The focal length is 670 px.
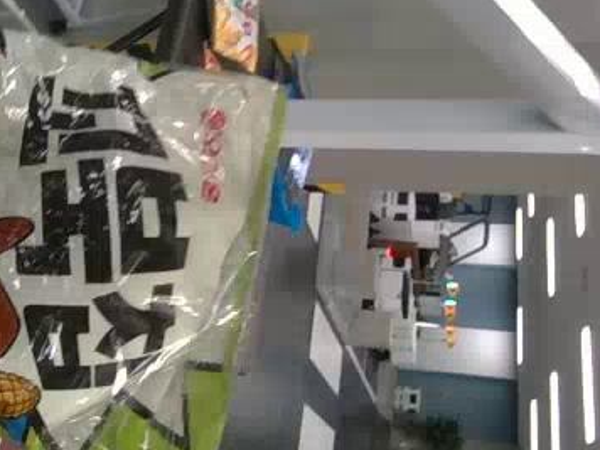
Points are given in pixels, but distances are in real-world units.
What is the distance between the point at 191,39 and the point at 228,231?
38.55 inches

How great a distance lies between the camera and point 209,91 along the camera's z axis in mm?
252

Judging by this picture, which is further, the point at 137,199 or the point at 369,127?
the point at 369,127

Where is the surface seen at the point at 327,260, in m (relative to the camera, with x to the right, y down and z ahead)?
(0.232, 0.317, 6.086)

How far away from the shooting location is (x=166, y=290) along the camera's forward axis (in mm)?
216

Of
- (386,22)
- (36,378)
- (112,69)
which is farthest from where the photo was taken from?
(386,22)

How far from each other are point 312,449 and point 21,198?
5.79 meters

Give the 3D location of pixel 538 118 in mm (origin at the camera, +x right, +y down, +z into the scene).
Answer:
(87, -40, 256)

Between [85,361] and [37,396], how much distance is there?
0.02 meters

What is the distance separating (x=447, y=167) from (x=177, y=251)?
211.1 cm

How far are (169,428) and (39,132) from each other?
107 mm

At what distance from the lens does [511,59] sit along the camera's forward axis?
0.22 m

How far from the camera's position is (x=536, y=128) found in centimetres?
25.5

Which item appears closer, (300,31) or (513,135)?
(513,135)

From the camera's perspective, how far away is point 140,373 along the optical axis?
0.21 metres

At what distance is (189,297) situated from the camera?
0.728 feet

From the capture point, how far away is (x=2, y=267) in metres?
0.19

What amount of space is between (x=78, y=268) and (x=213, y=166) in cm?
6.3

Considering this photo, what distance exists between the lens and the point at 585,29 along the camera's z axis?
1698 mm

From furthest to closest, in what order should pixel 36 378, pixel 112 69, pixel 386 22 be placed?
pixel 386 22 → pixel 112 69 → pixel 36 378

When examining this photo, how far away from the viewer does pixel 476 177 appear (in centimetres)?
227.4

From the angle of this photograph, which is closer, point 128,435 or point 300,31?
point 128,435

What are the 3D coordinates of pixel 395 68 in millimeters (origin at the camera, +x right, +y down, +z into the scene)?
(259, -438, 1884)
